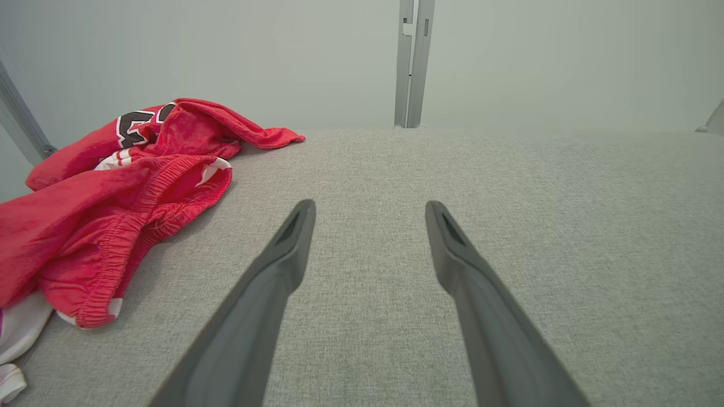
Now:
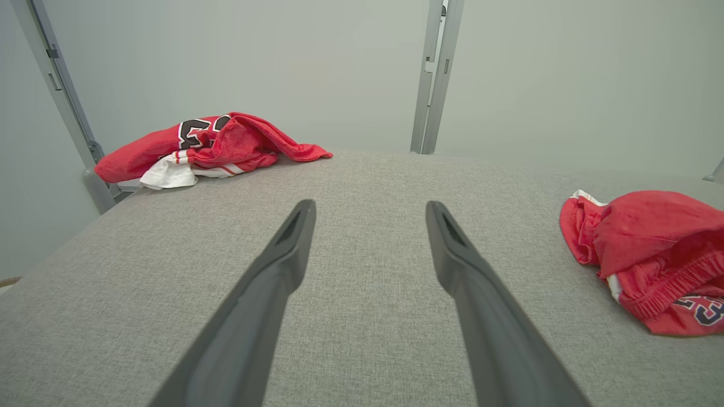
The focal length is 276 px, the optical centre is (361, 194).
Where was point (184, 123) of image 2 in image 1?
[123, 117]
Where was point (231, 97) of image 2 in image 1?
[191, 82]
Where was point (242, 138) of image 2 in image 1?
[192, 129]
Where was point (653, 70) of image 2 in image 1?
[645, 18]
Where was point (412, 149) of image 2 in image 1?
[395, 123]
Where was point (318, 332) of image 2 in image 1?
[290, 365]
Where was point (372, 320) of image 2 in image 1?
[357, 343]
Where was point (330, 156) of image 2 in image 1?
[302, 139]
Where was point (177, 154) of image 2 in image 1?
[119, 154]
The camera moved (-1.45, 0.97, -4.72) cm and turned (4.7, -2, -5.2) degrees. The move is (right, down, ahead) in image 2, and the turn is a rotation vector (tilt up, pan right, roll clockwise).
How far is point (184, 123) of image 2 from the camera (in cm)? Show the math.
In image 1: (123, 117)
Lens distortion: too large to triangulate
Depth by eye ≈ 37.0 cm
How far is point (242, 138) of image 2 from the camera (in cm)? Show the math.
In image 1: (192, 129)
Lens distortion: small
Corrected for the turn = (192, 129) rotated by (-4.7, 2, 5.2) degrees = (213, 140)
Parallax in x = 213 − 242 = -29 px
Pixels from centre = 213 − 361 = -148 px
Depth = (focal length × move right − pixels from centre × move ahead) ÷ parallax = (276 × (-1.45) − (-148) × (-4.72)) ÷ (-29) = (-400.2 − 698.56) ÷ (-29) = -1098.76 ÷ (-29) = 37.9 cm
